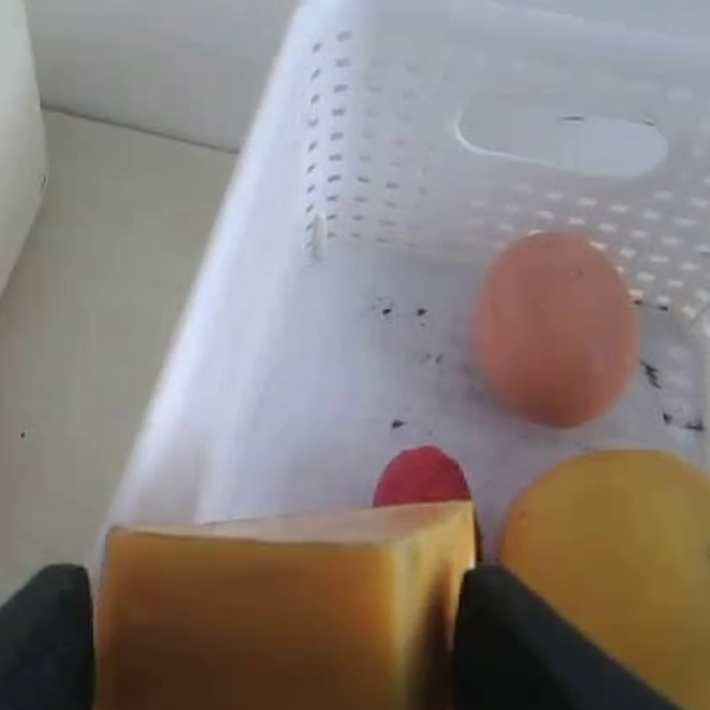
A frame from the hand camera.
Compared to 8.6 centimetres, is the egg located at (x=557, y=315) wider? No.
Looking at this photo, what's the depth of the egg located at (x=557, y=315)? Roughly is fine. 23 centimetres.
